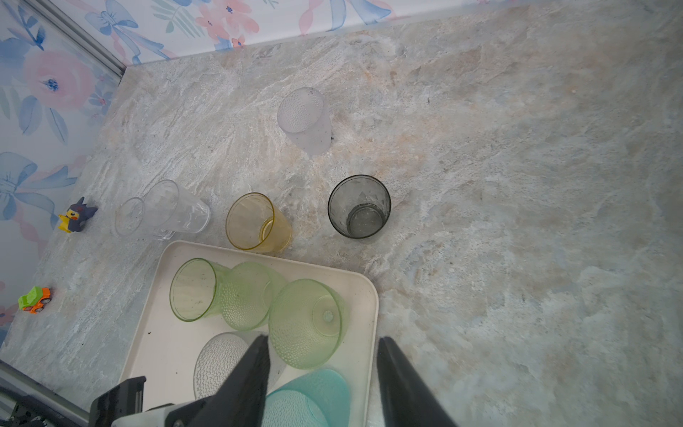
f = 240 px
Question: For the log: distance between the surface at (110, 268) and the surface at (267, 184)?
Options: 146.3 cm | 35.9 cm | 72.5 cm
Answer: 35.9 cm

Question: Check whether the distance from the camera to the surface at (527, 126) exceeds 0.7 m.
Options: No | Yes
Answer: No

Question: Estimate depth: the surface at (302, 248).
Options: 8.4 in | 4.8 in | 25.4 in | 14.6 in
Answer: 14.6 in

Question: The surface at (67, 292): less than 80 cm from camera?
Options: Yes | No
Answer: Yes

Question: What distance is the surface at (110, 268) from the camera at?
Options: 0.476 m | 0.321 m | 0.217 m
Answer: 0.476 m

